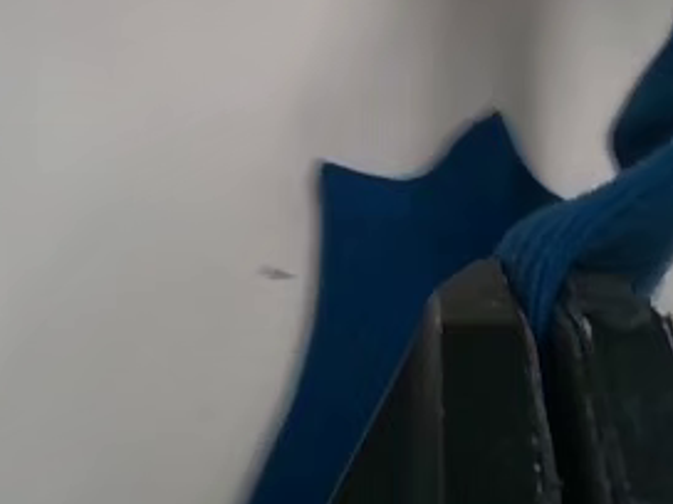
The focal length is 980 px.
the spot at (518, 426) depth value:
7 cm
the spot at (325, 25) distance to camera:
34 cm
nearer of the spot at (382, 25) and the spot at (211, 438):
the spot at (211, 438)
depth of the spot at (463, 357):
7 cm
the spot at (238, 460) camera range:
22 cm
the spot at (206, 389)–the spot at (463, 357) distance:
17 cm
